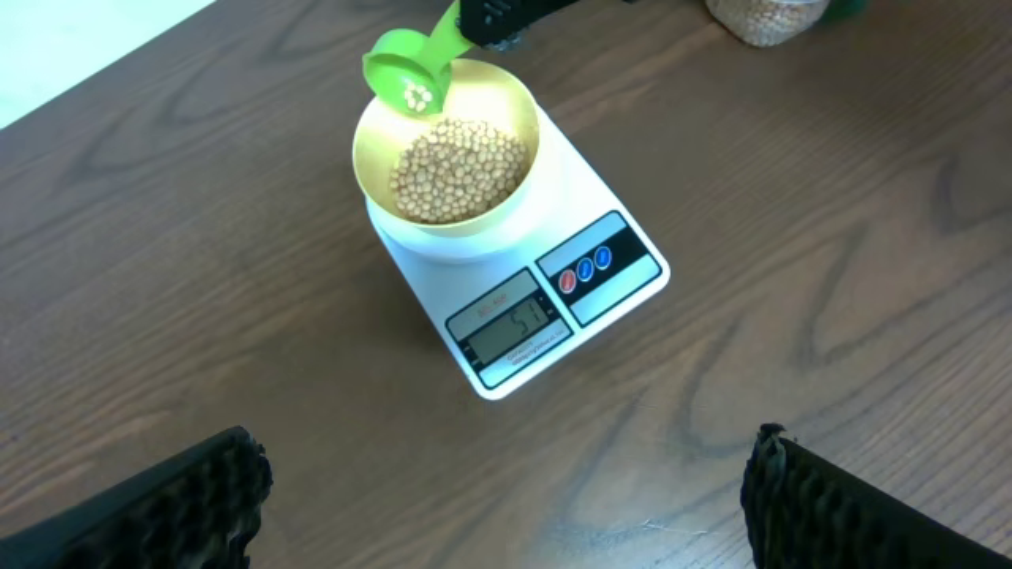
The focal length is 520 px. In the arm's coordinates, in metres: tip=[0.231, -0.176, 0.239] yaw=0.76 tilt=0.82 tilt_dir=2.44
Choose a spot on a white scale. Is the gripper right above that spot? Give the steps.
White scale: at (525, 285)
Where the gripper would land: (553, 474)
Error right in the image ≈ -0.015 m
Error up in the image ≈ 0.118 m
Image right, in the arm's axes = (cos(yaw), sin(yaw)) = (cos(0.76), sin(0.76)) = (0.725, 0.689)
Image up, in the arm's axes = (-sin(yaw), cos(yaw)) = (-0.689, 0.725)
Move = error right · image right + error up · image up = -0.015 · (0.725, 0.689) + 0.118 · (-0.689, 0.725) = (-0.092, 0.075) m
Goal = tip + move = (0.231, -0.176) + (-0.092, 0.075) = (0.139, -0.101) m
Length of the move = √((-0.092)² + 0.075²) = 0.119 m
Lined up (within 0.02 m)? 0.119 ≥ 0.02, so no
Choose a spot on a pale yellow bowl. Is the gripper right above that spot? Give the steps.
Pale yellow bowl: at (490, 97)
Where the gripper would land: (553, 474)
Error right in the image ≈ -0.034 m
Error up in the image ≈ 0.236 m
Image right, in the arm's axes = (cos(yaw), sin(yaw)) = (cos(0.76), sin(0.76)) = (0.725, 0.689)
Image up, in the arm's axes = (-sin(yaw), cos(yaw)) = (-0.689, 0.725)
Move = error right · image right + error up · image up = -0.034 · (0.725, 0.689) + 0.236 · (-0.689, 0.725) = (-0.187, 0.148) m
Goal = tip + move = (0.231, -0.176) + (-0.187, 0.148) = (0.044, -0.028) m
Length of the move = √((-0.187)² + 0.148²) = 0.238 m
Lined up (within 0.02 m)? 0.238 ≥ 0.02, so no
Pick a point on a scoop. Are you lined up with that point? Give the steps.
Scoop: at (405, 64)
Where the gripper would land: (553, 474)
Error right in the image ≈ -0.064 m
Error up in the image ≈ 0.190 m
Image right, in the arm's axes = (cos(yaw), sin(yaw)) = (cos(0.76), sin(0.76)) = (0.725, 0.689)
Image up, in the arm's axes = (-sin(yaw), cos(yaw)) = (-0.689, 0.725)
Move = error right · image right + error up · image up = -0.064 · (0.725, 0.689) + 0.190 · (-0.689, 0.725) = (-0.177, 0.094) m
Goal = tip + move = (0.231, -0.176) + (-0.177, 0.094) = (0.054, -0.082) m
Length of the move = √((-0.177)² + 0.094²) = 0.200 m
Lined up (within 0.02 m)? 0.200 ≥ 0.02, so no
